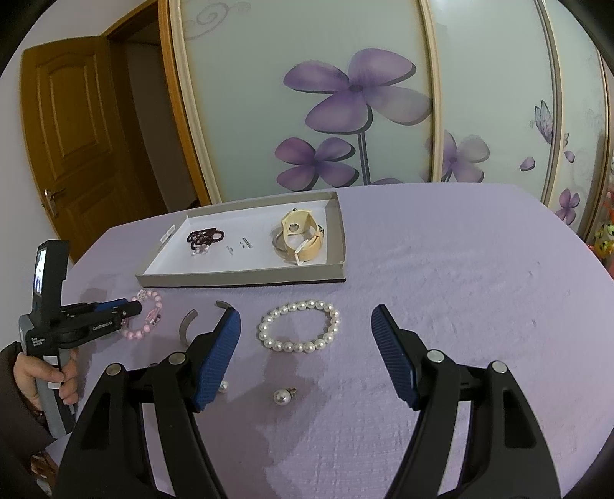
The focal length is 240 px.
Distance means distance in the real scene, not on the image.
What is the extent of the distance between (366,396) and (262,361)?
9.3cm

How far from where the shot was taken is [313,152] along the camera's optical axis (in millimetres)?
734

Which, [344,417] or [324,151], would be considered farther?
[324,151]

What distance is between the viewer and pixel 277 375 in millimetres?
177

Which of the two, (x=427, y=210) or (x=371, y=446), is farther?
(x=427, y=210)

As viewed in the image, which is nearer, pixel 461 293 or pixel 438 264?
pixel 461 293

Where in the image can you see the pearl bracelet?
[299,326]

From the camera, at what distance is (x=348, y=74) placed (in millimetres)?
571

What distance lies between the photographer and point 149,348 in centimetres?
20.6

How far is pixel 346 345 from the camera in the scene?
0.633 ft

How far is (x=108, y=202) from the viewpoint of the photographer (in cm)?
110.9

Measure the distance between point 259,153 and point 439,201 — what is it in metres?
0.59

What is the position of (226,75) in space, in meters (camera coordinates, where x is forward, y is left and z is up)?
(0.571, 0.256, 0.555)

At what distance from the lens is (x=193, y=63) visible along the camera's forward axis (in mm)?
533

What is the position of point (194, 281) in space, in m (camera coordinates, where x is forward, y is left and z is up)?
(0.268, 0.138, -0.039)

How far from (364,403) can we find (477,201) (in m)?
0.42

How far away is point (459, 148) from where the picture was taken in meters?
0.70

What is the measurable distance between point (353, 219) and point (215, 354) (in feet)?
1.02
